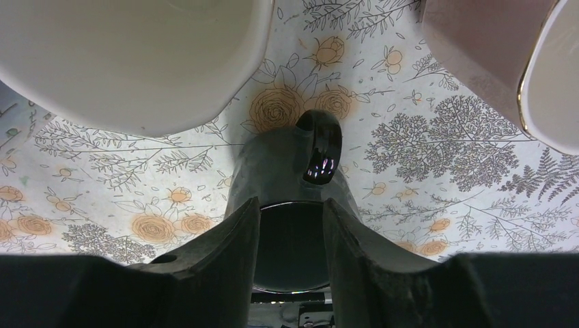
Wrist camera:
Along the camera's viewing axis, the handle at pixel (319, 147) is 150 mm out.
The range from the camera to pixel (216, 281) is 71 mm.
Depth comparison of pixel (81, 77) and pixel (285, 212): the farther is pixel (285, 212).
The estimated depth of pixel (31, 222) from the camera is 268 mm.
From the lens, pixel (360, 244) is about 85 mm away.
